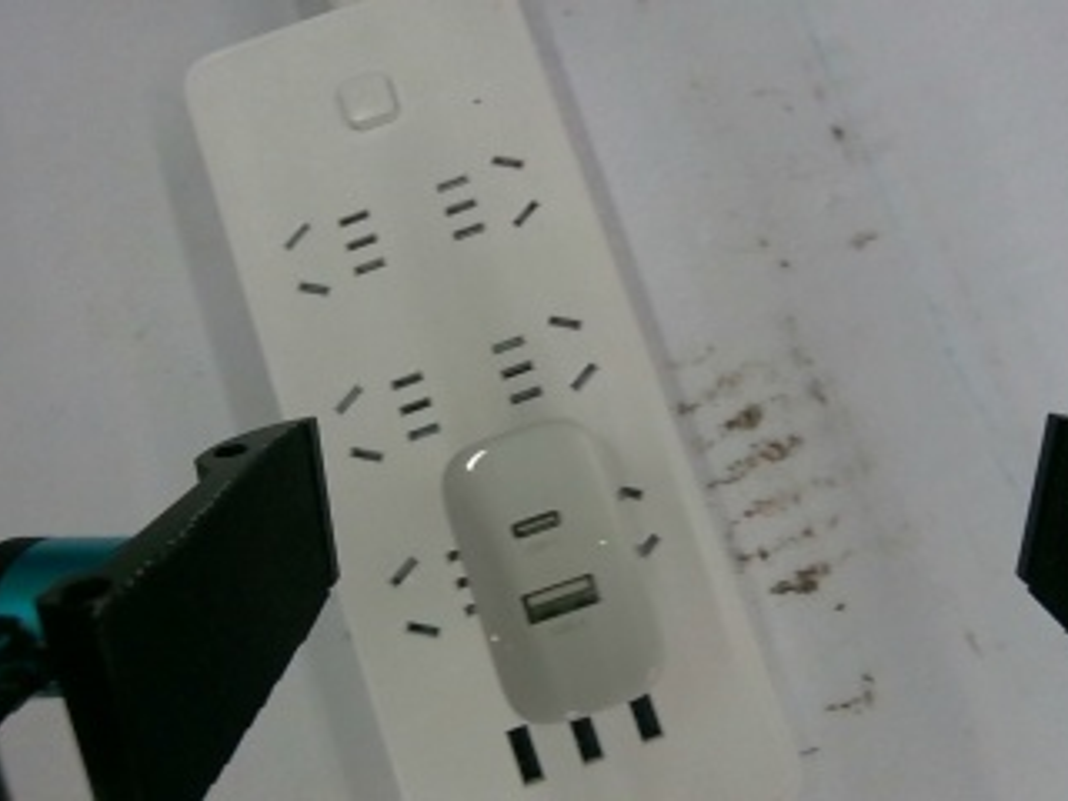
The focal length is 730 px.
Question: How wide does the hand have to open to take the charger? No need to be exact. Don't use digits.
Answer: four centimetres

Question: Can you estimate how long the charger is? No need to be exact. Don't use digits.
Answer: seven centimetres

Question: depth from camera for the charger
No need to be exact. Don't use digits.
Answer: sixteen centimetres

